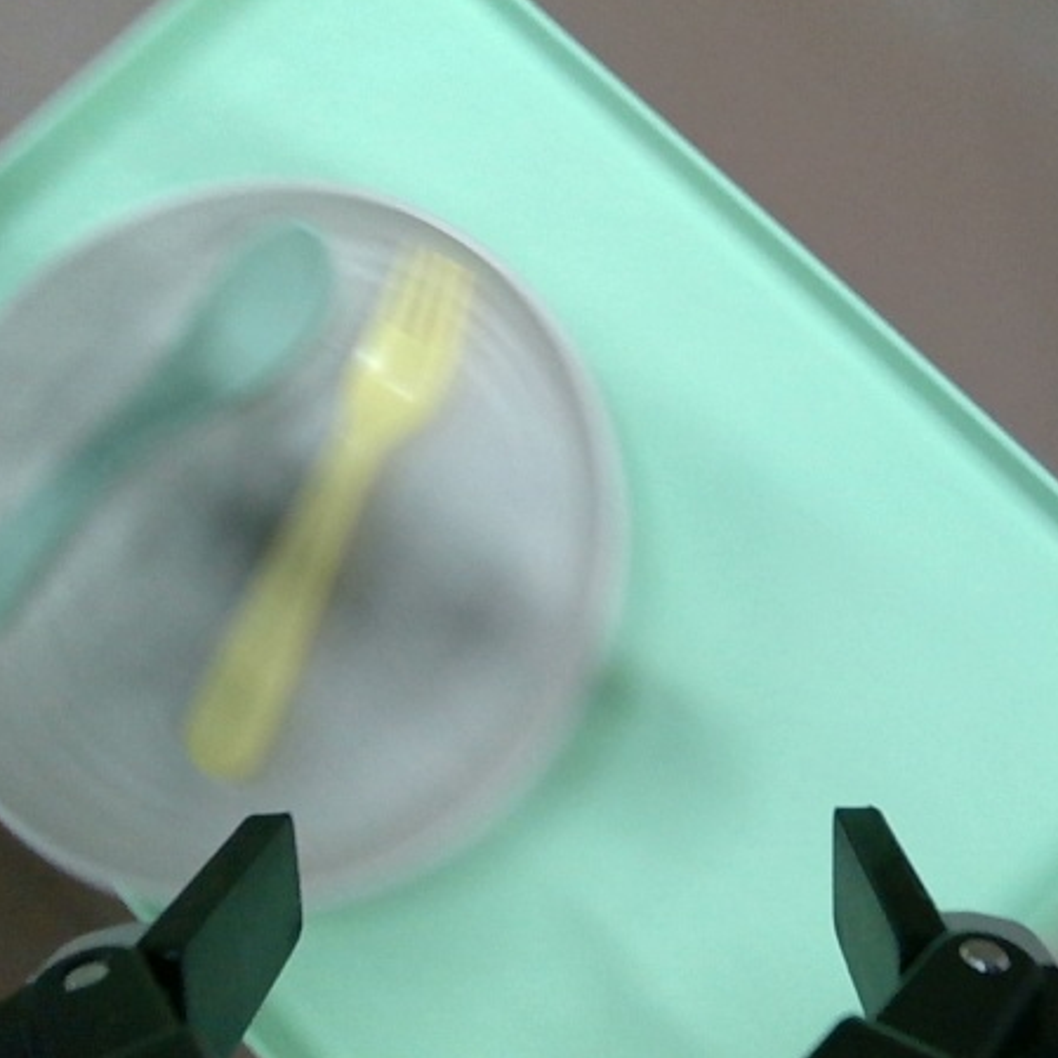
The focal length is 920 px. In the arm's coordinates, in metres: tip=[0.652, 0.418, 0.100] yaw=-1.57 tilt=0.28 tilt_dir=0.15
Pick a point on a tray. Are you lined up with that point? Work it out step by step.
Tray: pixel (875, 613)
Spot straight below the gripper: (601, 765)
Error right in the picture ≈ 0.079 m
Error up in the picture ≈ 0.041 m
Picture right, in the arm's axes = (cos(yaw), sin(yaw)) = (cos(-1.57), sin(-1.57)) = (0.001, -1.000)
Picture up, in the arm's axes = (-sin(yaw), cos(yaw)) = (1.000, 0.001)
Move = error right × picture right + error up × picture up = 0.079 × (0.001, -1.000) + 0.041 × (1.000, 0.001) = (0.041, -0.079) m
New position = tip + move = (0.652, 0.418) + (0.041, -0.079) = (0.693, 0.339) m
Distance to move = √(0.041² + (-0.079)²) = 0.089 m
Lined up (within 0.02 m)? 0.089 ≥ 0.02, so no
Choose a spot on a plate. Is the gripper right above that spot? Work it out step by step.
Plate: pixel (467, 620)
Spot straight below the gripper: (601, 765)
Error right in the picture ≈ -0.038 m
Error up in the picture ≈ 0.041 m
Picture right, in the arm's axes = (cos(yaw), sin(yaw)) = (cos(-1.57), sin(-1.57)) = (0.001, -1.000)
Picture up, in the arm's axes = (-sin(yaw), cos(yaw)) = (1.000, 0.001)
Move = error right × picture right + error up × picture up = -0.038 × (0.001, -1.000) + 0.041 × (1.000, 0.001) = (0.041, 0.038) m
New position = tip + move = (0.652, 0.418) + (0.041, 0.038) = (0.693, 0.456) m
Distance to move = √(0.041² + 0.038²) = 0.056 m
Lined up (within 0.02 m)? 0.056 ≥ 0.02, so no
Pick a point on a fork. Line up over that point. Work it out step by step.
Fork: pixel (404, 361)
Spot straight below the gripper: (601, 765)
Error right in the picture ≈ -0.056 m
Error up in the picture ≈ 0.117 m
Picture right, in the arm's axes = (cos(yaw), sin(yaw)) = (cos(-1.57), sin(-1.57)) = (0.001, -1.000)
Picture up, in the arm's axes = (-sin(yaw), cos(yaw)) = (1.000, 0.001)
Move = error right × picture right + error up × picture up = -0.056 × (0.001, -1.000) + 0.117 × (1.000, 0.001) = (0.117, 0.056) m
New position = tip + move = (0.652, 0.418) + (0.117, 0.056) = (0.769, 0.474) m
Distance to move = √(0.117² + 0.056²) = 0.130 m
Lined up before moving (within 0.02 m)? 0.130 ≥ 0.02, so no
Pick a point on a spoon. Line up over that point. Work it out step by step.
Spoon: pixel (262, 307)
Spot straight below the gripper: (601, 765)
Error right in the picture ≈ -0.096 m
Error up in the picture ≈ 0.131 m
Picture right, in the arm's axes = (cos(yaw), sin(yaw)) = (cos(-1.57), sin(-1.57)) = (0.001, -1.000)
Picture up, in the arm's axes = (-sin(yaw), cos(yaw)) = (1.000, 0.001)
Move = error right × picture right + error up × picture up = -0.096 × (0.001, -1.000) + 0.131 × (1.000, 0.001) = (0.131, 0.096) m
New position = tip + move = (0.652, 0.418) + (0.131, 0.096) = (0.783, 0.514) m
Distance to move = √(0.131² + 0.096²) = 0.162 m
Lined up before moving (within 0.02 m)? 0.162 ≥ 0.02, so no
